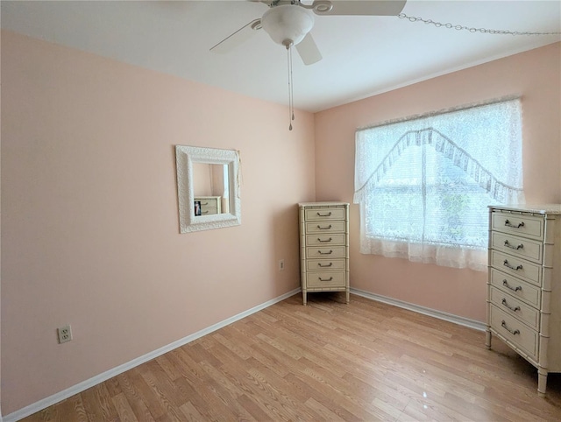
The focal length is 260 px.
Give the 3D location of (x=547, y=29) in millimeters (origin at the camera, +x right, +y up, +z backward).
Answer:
(1740, 1186, -1720)

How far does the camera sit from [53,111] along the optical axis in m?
1.65

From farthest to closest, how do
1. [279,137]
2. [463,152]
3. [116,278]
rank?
[279,137]
[463,152]
[116,278]

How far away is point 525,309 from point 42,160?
10.3ft

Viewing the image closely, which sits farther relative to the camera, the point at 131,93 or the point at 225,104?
the point at 225,104

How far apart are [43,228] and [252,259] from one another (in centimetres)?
173

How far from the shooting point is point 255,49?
1.84 m

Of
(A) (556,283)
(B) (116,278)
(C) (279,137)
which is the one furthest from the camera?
(C) (279,137)

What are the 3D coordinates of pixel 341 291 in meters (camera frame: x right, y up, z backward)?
(0.75, -1.00, -3.27)

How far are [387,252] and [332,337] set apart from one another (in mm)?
1099

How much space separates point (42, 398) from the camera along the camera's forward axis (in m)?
1.63

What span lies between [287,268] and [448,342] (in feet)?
5.63

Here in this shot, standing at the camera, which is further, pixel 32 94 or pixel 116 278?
pixel 116 278

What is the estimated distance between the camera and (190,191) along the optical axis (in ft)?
7.46

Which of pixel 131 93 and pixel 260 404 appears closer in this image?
pixel 260 404

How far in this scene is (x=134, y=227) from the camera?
200 centimetres

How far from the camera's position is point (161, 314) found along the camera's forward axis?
85.0 inches

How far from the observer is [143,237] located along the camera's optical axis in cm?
204

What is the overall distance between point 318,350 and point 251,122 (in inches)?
87.5

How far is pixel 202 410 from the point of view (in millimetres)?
1578

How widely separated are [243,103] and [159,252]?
64.3 inches

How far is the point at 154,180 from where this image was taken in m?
2.09

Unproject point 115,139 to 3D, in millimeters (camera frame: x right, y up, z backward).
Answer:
(-1183, 512, -1889)
